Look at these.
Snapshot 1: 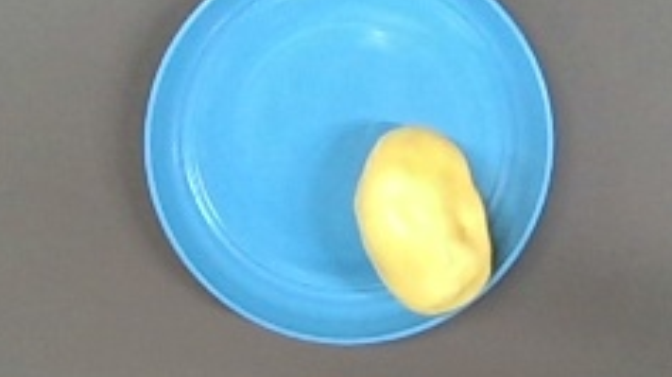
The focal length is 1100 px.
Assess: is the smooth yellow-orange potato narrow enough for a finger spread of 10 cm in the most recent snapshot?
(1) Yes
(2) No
1
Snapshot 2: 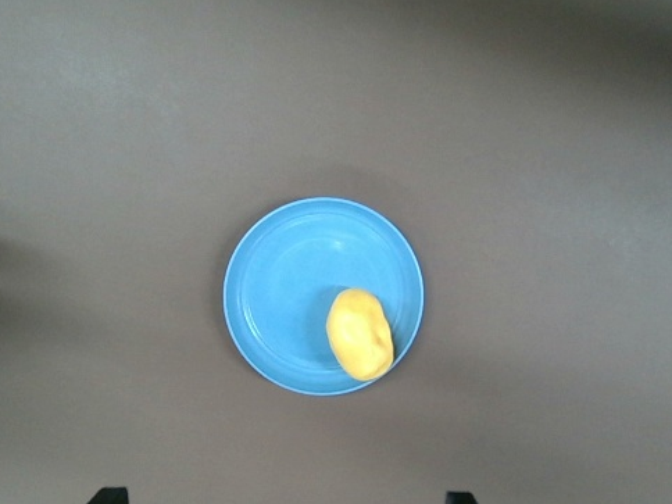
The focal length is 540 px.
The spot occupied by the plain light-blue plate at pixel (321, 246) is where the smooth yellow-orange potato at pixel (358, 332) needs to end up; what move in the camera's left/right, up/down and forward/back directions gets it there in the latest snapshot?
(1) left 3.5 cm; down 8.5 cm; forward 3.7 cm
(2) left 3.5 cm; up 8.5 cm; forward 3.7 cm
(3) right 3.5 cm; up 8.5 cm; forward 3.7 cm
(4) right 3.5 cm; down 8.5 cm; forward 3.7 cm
2
